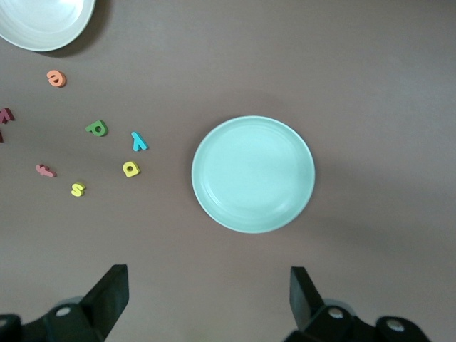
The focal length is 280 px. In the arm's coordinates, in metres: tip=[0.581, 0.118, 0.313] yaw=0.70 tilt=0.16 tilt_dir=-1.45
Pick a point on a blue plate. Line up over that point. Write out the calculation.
Blue plate: at (254, 169)
Spot straight below the gripper: (237, 161)
Gap right in the image ~ 0.027 m
Gap up in the image ~ -0.014 m
Image right, in the arm's axes = (cos(yaw), sin(yaw)) = (cos(0.70), sin(0.70)) = (0.765, 0.644)
Image up, in the arm's axes = (-sin(yaw), cos(yaw)) = (-0.644, 0.765)
Move = gap right * image right + gap up * image up = 0.027 * (0.765, 0.644) + (-0.014) * (-0.644, 0.765) = (0.030, 0.007) m
Goal = tip + move = (0.581, 0.118) + (0.030, 0.007) = (0.611, 0.125) m
Length of the move = sqrt(0.030**2 + 0.007**2) = 0.031 m
Lined up before moving (within 0.02 m)? 0.031 >= 0.02, so no
